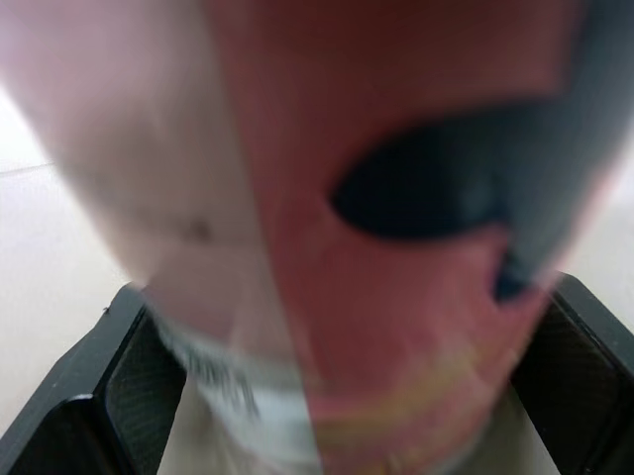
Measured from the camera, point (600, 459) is 0.060 m away.
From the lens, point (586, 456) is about 0.062 m away.
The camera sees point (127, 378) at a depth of 0.061 m.
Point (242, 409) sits 0.062 m from the camera.
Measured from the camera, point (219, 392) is 0.065 m away.
